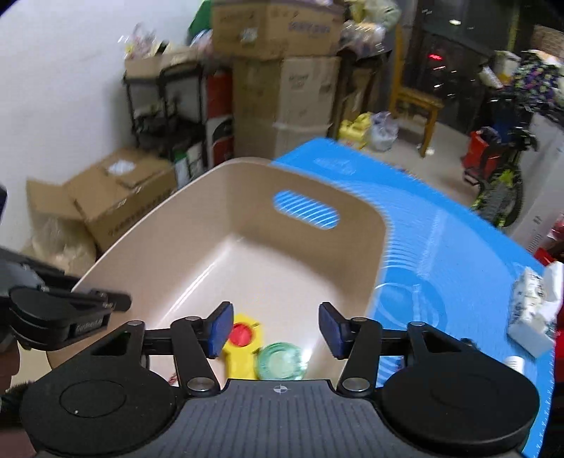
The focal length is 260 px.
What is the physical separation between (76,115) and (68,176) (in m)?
0.277

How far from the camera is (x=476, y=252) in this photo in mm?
397

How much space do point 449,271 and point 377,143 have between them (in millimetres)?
1431

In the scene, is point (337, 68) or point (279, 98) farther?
point (337, 68)

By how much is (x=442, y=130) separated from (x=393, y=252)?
273.2 centimetres

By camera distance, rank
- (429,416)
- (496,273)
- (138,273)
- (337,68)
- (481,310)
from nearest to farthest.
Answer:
1. (429,416)
2. (138,273)
3. (481,310)
4. (496,273)
5. (337,68)

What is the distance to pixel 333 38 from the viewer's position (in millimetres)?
807

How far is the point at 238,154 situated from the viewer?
112.3cm

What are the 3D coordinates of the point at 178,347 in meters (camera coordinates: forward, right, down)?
(0.074, -0.032, 0.031)

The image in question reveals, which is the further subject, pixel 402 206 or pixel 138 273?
pixel 402 206

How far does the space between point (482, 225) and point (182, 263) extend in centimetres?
58.6

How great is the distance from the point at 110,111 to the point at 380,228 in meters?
1.200

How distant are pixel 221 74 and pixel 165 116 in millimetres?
297

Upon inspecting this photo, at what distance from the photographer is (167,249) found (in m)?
0.264

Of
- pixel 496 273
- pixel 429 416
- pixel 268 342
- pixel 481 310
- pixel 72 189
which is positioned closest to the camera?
pixel 429 416

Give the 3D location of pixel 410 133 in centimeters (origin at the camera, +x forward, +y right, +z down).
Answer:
(196.9, 114.6, -101.3)

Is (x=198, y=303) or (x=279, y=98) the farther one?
(x=279, y=98)

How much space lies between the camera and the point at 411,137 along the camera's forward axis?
1918 millimetres

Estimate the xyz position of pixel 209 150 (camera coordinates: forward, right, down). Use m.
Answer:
(1.088, -0.319, -0.437)

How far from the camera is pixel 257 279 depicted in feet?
1.087

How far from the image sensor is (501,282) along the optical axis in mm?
351

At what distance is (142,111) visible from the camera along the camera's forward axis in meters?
0.941

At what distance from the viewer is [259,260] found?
353mm
